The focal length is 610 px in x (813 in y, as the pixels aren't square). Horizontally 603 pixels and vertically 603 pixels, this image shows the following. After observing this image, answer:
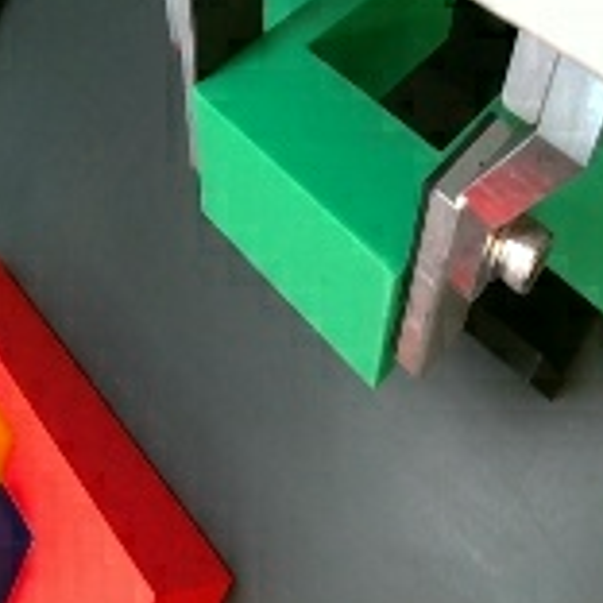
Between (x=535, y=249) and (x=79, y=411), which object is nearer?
(x=535, y=249)

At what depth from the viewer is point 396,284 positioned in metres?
0.133

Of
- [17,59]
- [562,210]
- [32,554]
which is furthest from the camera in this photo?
[17,59]

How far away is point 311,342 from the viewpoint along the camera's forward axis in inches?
10.18

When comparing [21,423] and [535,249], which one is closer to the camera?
[535,249]

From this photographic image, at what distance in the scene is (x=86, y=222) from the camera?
33.8 cm

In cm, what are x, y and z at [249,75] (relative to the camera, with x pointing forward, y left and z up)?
(16.4, 1.4, 4.5)

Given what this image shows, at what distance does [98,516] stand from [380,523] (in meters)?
0.110

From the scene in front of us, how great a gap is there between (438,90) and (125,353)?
0.586 feet

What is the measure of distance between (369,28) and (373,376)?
85mm

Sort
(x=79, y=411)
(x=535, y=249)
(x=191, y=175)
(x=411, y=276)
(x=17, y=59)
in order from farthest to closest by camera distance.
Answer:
(x=17, y=59) > (x=191, y=175) > (x=79, y=411) > (x=411, y=276) > (x=535, y=249)

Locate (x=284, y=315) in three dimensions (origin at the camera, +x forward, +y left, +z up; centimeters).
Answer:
(26.7, 0.8, -0.5)

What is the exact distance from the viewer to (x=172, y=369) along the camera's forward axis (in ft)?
0.960

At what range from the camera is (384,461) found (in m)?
0.235

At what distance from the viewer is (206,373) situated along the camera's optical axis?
0.926 feet

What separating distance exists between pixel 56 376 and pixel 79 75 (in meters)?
0.144

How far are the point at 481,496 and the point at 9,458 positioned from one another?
7.87 inches

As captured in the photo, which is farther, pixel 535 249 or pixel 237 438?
pixel 237 438

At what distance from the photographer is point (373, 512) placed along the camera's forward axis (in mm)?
234

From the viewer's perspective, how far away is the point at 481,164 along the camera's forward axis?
0.117 meters

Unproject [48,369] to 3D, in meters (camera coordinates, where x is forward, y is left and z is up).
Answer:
(0.297, 0.127, -0.026)

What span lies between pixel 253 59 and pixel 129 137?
0.598 ft

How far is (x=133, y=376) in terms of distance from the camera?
304 millimetres
